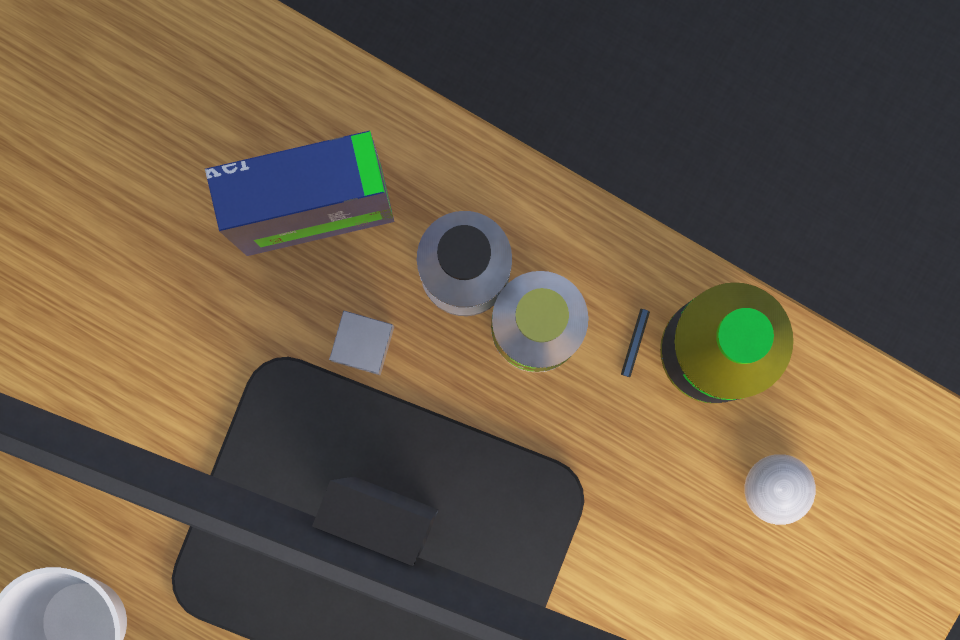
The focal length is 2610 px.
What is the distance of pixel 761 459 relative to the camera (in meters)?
1.577

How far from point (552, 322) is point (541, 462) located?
0.154 m

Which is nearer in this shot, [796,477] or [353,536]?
[353,536]

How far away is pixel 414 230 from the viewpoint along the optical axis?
1.608m

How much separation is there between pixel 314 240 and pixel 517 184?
0.130 m

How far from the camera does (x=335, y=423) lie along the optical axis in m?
1.592

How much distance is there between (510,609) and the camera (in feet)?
4.272

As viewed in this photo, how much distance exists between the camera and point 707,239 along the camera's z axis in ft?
7.327

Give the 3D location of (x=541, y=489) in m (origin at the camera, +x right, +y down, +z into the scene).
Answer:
(0.038, 0.103, 1.590)

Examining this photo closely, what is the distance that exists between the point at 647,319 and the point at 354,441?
0.639 feet

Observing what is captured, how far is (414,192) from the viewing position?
161.0 cm

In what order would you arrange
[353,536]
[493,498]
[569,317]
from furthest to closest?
[493,498]
[569,317]
[353,536]

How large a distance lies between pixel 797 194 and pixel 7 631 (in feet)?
3.119

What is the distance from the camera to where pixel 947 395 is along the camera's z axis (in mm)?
1604

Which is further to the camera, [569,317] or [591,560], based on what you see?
[591,560]

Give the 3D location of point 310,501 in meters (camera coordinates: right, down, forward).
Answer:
(-0.103, 0.111, 1.589)

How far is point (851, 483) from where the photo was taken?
1.601 meters
